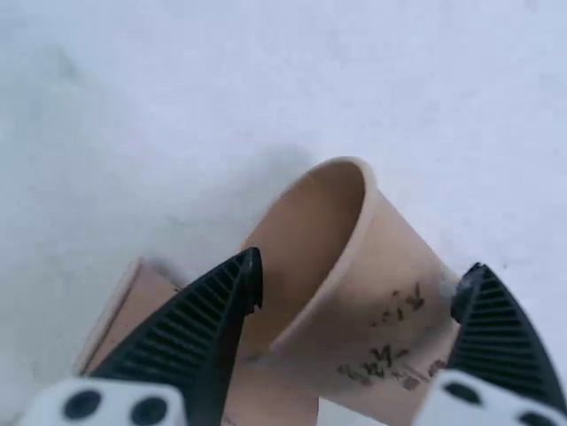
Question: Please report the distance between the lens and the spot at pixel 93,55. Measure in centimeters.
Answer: I'd estimate 16.2 cm.

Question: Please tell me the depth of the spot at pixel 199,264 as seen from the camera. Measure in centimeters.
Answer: 18.7 cm from the camera.

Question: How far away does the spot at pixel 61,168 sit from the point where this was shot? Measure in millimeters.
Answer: Around 177 mm.

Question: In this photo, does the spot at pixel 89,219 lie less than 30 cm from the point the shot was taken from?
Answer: yes

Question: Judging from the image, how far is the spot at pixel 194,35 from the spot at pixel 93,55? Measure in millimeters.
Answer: ~42 mm

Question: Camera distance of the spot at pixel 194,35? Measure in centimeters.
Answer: Somewhere near 15.7 cm.

